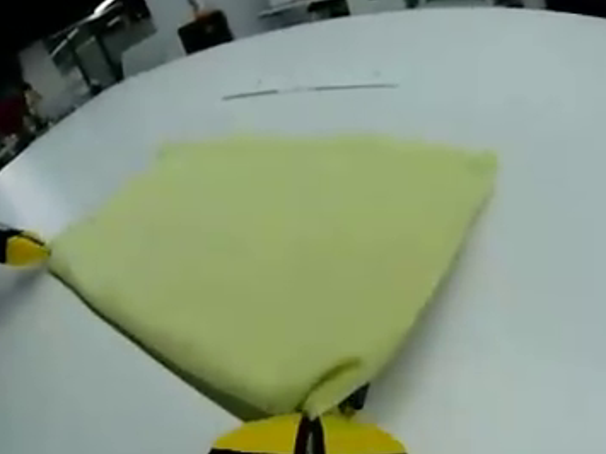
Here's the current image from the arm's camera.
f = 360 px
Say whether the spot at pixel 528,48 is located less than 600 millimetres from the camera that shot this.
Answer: yep
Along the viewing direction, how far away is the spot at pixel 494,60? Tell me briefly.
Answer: Looks like 386 millimetres.
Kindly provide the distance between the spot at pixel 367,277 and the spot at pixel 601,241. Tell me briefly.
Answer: That's roughly 136 millimetres.
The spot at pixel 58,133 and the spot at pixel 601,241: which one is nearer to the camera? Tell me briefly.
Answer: The nearer one is the spot at pixel 601,241.
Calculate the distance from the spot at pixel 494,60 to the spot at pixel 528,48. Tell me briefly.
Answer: That's roughly 91 millimetres.
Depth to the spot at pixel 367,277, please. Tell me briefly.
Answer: Estimated at 164 millimetres.
